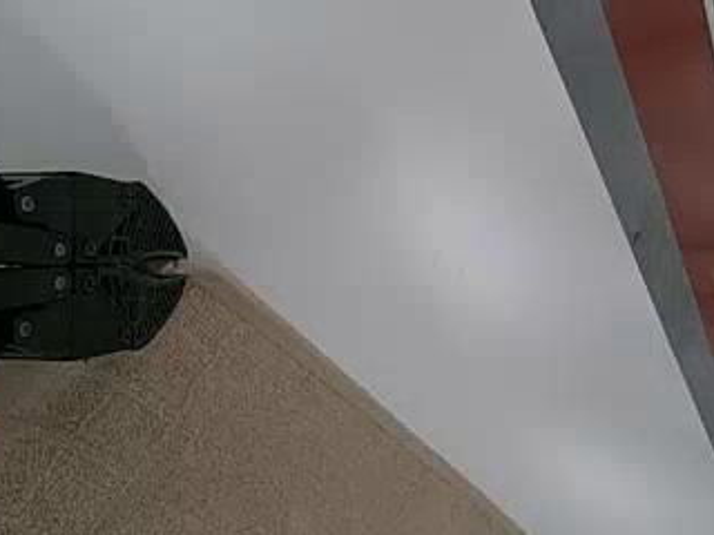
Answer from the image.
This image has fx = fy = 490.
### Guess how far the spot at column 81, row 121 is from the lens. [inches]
6.5 inches.

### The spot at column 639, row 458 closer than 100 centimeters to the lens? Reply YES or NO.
YES.

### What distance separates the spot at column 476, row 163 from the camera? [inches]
11.1 inches.

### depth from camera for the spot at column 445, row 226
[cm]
27.2 centimeters.

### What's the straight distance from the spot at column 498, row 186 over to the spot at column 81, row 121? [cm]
22.4 centimeters.

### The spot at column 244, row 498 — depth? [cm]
21.6 centimeters.

